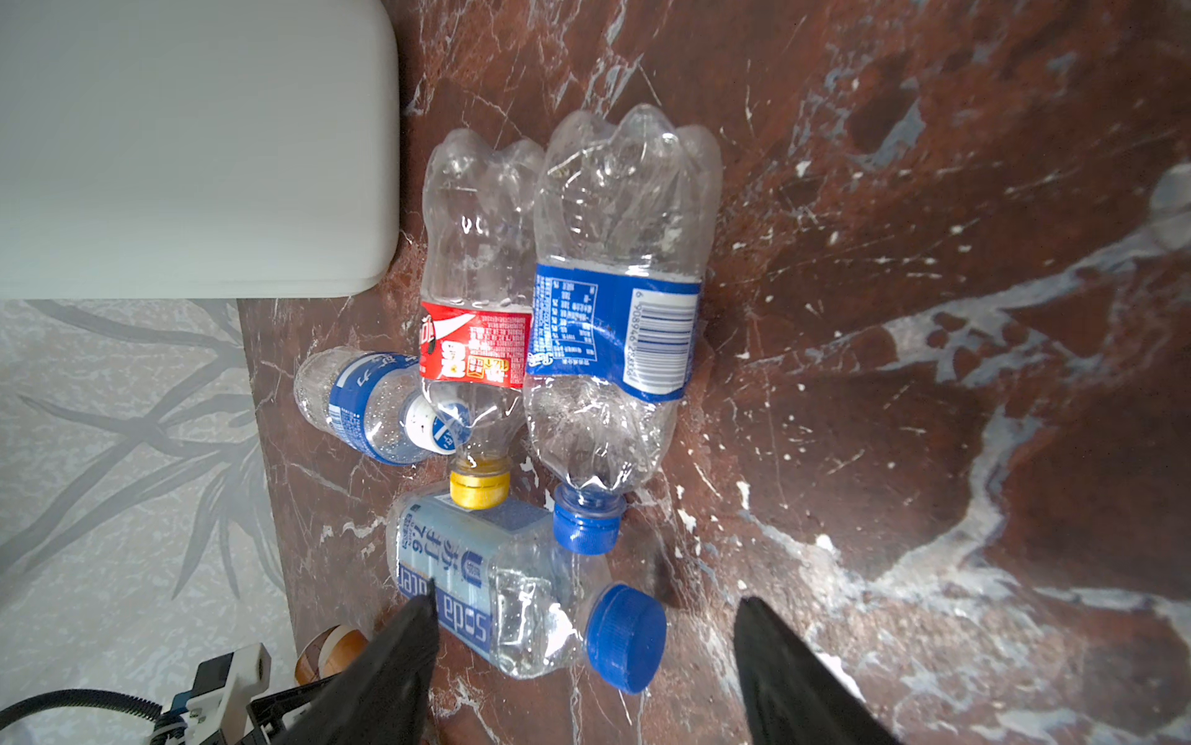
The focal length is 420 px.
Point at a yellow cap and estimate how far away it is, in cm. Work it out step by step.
Location: (477, 492)
Edges: (450, 490), (508, 490)
Apparent span = 508 - 450 = 58 px
Physical span ≈ 2.8 cm
Distance = focal length * physical span / apparent span = 420 * 2.8 / 58 = 20.3 cm
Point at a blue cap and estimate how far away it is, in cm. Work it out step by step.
Location: (626, 627)
Edges: (590, 621), (662, 656)
Apparent span = sqrt((662 - 590)^2 + (656 - 621)^2) = 80 px
Physical span ≈ 3.2 cm
Distance = focal length * physical span / apparent span = 420 * 3.2 / 80 = 16.8 cm
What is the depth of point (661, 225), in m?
0.134
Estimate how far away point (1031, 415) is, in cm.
11.0
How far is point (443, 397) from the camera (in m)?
0.188
